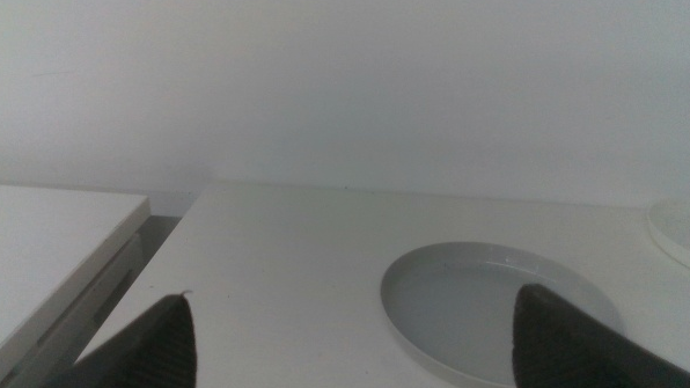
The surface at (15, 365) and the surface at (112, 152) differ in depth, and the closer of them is the surface at (15, 365).
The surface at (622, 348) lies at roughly 88 mm from the camera.
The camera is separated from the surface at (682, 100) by 590 mm.
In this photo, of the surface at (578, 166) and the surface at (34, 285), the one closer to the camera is the surface at (34, 285).
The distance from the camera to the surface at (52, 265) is 471 mm.
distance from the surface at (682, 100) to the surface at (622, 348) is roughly 614 mm
